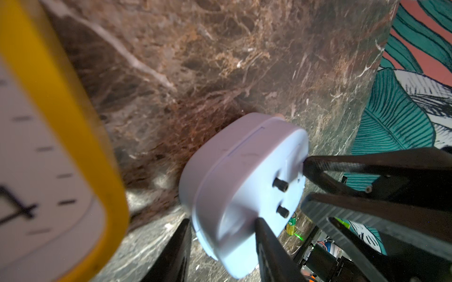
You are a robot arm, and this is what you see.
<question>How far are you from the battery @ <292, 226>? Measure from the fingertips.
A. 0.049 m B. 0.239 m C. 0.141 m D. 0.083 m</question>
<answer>B</answer>
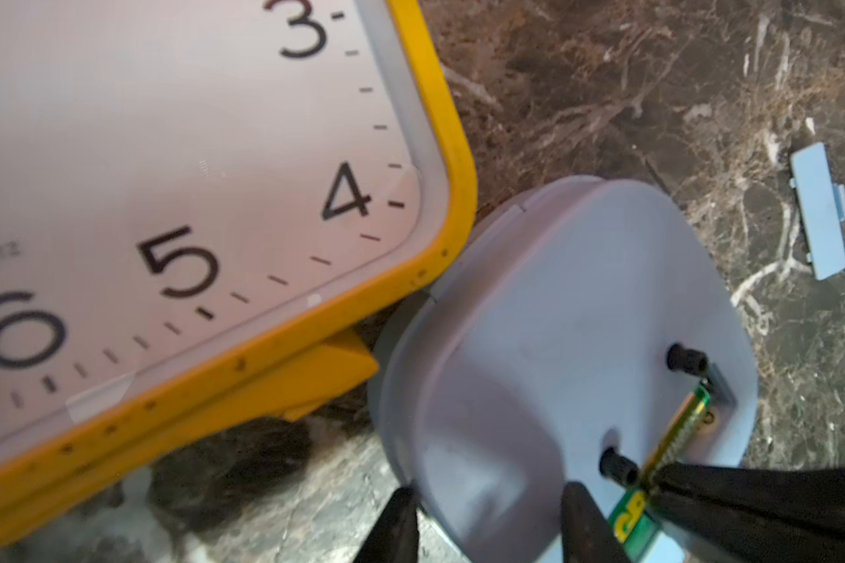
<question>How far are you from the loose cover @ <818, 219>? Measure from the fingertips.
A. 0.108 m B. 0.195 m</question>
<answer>B</answer>
